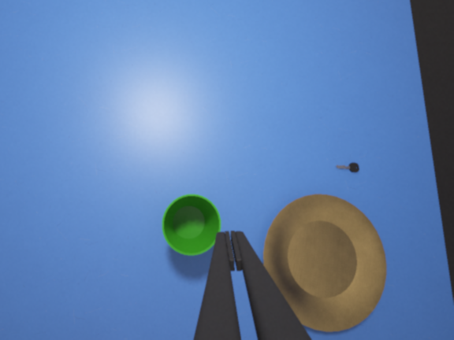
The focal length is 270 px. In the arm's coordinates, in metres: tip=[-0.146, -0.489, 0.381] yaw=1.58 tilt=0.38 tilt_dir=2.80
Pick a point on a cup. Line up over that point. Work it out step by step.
Cup: pixel (191, 224)
Where the gripper would land: (190, 219)
Gap right in the image ≈ 0.001 m
Gap up in the image ≈ -0.008 m
Image right, in the arm's axes = (cos(yaw), sin(yaw)) = (cos(1.58), sin(1.58)) = (-0.009, 1.000)
Image up, in the arm's axes = (-sin(yaw), cos(yaw)) = (-1.000, -0.009)
Move = gap right · image right + gap up · image up = 0.001 · (-0.009, 1.000) + (-0.008) · (-1.000, -0.009) = (0.008, 0.001) m
Target = tip + move = (-0.146, -0.489) + (0.008, 0.001) = (-0.138, -0.488) m
Length of the move = √(0.008² + 0.001²) = 0.008 m
Lined up before the move (within 0.02 m)? 0.008 < 0.02, so yes
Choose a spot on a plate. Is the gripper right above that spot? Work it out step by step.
Plate: pixel (325, 261)
Where the gripper would land: (190, 219)
Gap right in the image ≈ 0.248 m
Gap up in the image ≈ -0.085 m
Image right, in the arm's axes = (cos(yaw), sin(yaw)) = (cos(1.58), sin(1.58)) = (-0.009, 1.000)
Image up, in the arm's axes = (-sin(yaw), cos(yaw)) = (-1.000, -0.009)
Move = gap right · image right + gap up · image up = 0.248 · (-0.009, 1.000) + (-0.085) · (-1.000, -0.009) = (0.083, 0.249) m
Target = tip + move = (-0.146, -0.489) + (0.083, 0.249) = (-0.063, -0.240) m
Length of the move = √(0.083² + 0.249²) = 0.262 m
Lined up (within 0.02 m)? 0.262 ≥ 0.02, so no
